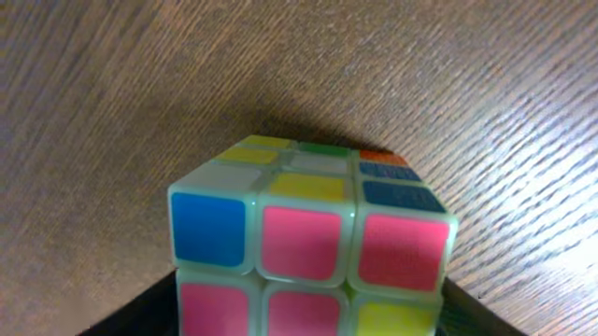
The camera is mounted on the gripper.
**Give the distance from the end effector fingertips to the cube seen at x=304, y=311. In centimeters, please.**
2.9

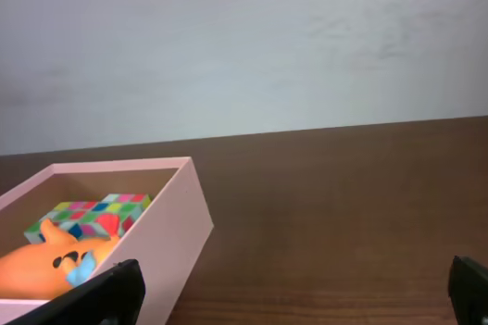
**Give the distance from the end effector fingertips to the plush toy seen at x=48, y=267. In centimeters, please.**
28.6

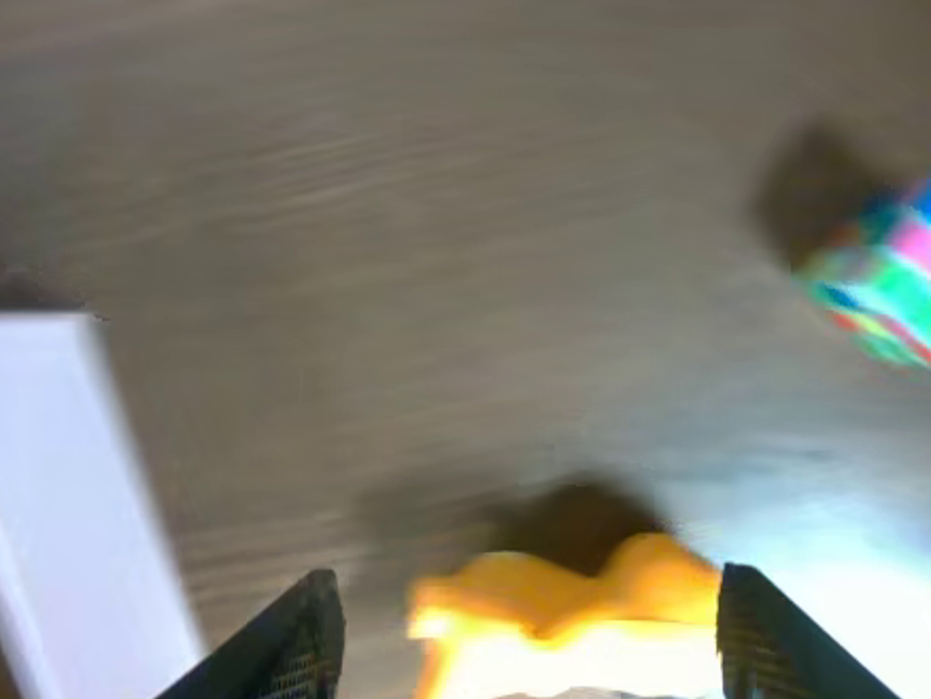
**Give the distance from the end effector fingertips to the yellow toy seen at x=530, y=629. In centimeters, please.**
20.0

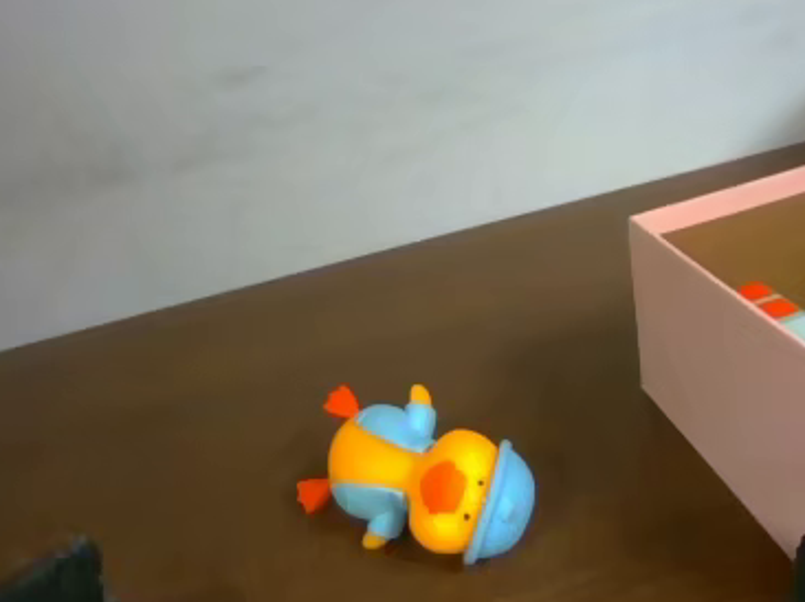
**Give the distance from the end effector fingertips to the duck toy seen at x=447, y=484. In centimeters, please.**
19.9

